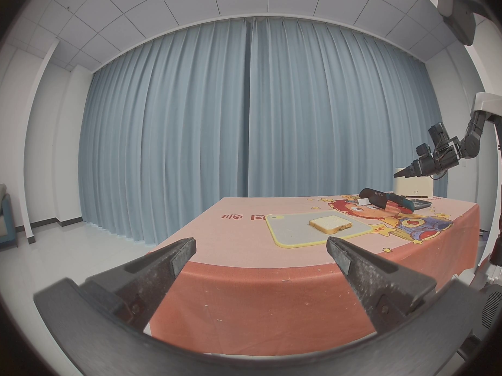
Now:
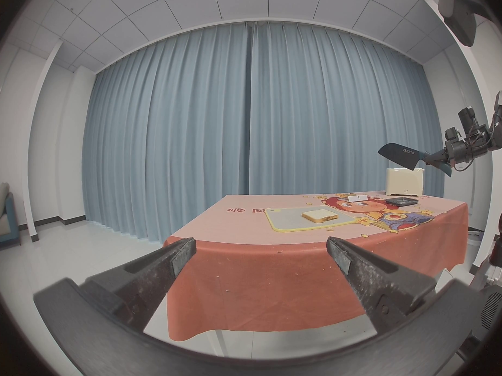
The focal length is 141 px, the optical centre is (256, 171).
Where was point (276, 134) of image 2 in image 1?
[277, 132]
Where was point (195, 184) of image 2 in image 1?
[192, 185]
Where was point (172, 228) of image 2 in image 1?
[168, 231]
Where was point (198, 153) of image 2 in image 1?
[195, 153]
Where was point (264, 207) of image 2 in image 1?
[264, 213]
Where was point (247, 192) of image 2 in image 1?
[245, 194]
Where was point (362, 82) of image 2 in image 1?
[365, 78]
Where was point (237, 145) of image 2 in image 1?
[235, 144]
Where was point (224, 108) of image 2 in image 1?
[222, 105]
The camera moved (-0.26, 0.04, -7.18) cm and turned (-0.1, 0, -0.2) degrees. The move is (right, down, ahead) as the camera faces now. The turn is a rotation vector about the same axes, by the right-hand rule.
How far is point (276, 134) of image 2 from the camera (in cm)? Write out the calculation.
In image 1: (277, 132)
Lens distortion: small
Corrected for the turn = (277, 132) rotated by (0.1, 0, 0.2) degrees = (277, 132)
Disparity in y = 132 - 134 = -2 px, too small to triangulate
Depth by eye ≈ 131.4 cm
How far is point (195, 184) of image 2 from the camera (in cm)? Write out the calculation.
In image 1: (192, 185)
Lens distortion: small
Corrected for the turn = (192, 185) rotated by (0.1, 0, 0.2) degrees = (192, 185)
Disparity in x = 192 - 195 = -3 px, too small to triangulate
Depth by eye ≈ 137.5 cm
